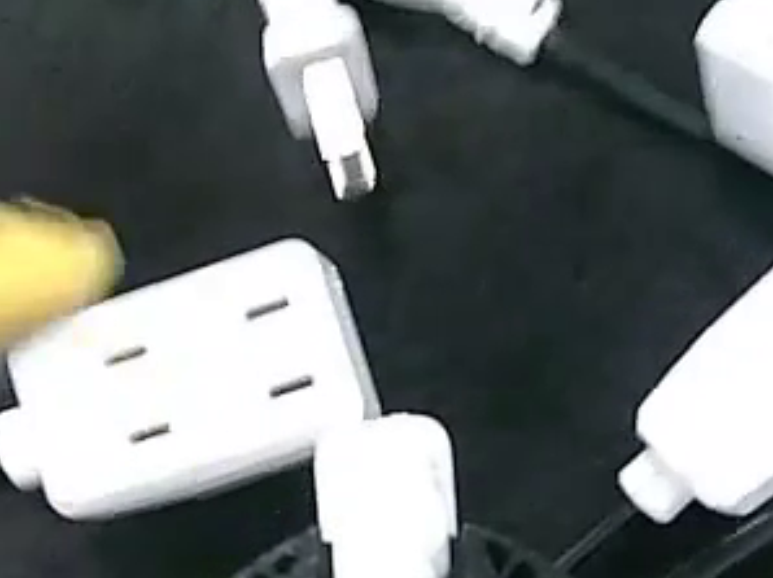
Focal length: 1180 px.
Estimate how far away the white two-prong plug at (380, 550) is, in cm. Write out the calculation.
True size ≈ 1.3 cm
Edges: (331, 554), (451, 546)
Size in pixels = √((451 − 331)² + (554 − 546)²) = 120 px
Distance from the camera = focal length × true size ÷ size in pixels = 1180 × 1.3 ÷ 120 = 12.8 cm
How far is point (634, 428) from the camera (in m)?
0.181
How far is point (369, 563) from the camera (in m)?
0.125
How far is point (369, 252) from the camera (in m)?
0.187
